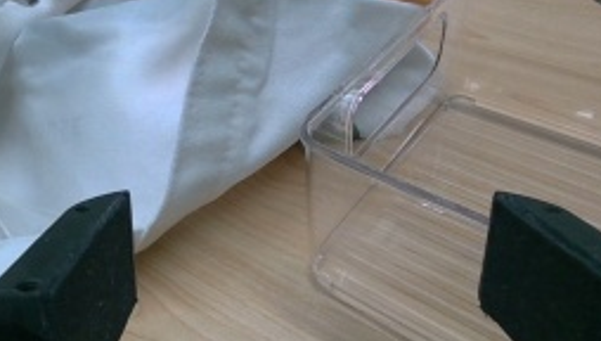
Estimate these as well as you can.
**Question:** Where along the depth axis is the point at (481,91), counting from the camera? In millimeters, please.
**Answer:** about 310 millimeters

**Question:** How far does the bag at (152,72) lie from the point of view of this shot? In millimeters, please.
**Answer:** about 251 millimeters

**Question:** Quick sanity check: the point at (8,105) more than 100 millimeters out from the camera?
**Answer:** yes

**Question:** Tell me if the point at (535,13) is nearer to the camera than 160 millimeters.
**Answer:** no

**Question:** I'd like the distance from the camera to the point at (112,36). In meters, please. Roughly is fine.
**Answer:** about 0.26 meters

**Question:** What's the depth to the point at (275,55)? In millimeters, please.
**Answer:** about 209 millimeters

